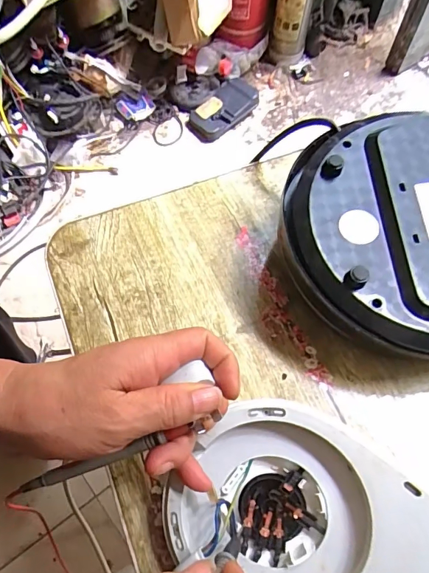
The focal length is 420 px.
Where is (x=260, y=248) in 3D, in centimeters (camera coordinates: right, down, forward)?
(4.0, -2.9, 42.5)

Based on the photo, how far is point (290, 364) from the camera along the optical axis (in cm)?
36.2

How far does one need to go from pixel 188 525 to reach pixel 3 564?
23.66 inches

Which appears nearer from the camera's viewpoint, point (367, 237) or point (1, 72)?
point (367, 237)

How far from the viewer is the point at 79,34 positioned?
104.2cm

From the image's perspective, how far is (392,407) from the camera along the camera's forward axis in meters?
0.352

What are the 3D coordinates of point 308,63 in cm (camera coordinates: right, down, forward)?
(23.9, -58.1, 131.6)

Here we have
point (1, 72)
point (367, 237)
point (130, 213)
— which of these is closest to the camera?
point (367, 237)

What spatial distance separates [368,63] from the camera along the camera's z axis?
52.04 inches

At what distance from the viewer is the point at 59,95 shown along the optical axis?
3.532 ft

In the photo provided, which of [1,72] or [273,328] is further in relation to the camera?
[1,72]

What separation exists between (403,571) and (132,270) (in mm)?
311

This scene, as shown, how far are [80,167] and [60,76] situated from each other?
200 mm

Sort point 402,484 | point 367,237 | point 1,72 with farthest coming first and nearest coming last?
point 1,72
point 367,237
point 402,484

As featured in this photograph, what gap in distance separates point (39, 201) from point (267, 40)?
755 mm

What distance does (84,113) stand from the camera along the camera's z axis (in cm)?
107.3

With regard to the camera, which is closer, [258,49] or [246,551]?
[246,551]

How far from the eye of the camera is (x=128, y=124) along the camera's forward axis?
1.159 meters

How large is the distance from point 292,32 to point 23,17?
2.203 feet

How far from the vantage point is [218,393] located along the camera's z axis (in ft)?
0.804

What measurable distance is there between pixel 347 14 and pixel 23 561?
1.552 m

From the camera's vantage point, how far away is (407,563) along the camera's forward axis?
241mm

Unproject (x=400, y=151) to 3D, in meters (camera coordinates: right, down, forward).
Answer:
(0.144, -0.100, 0.380)
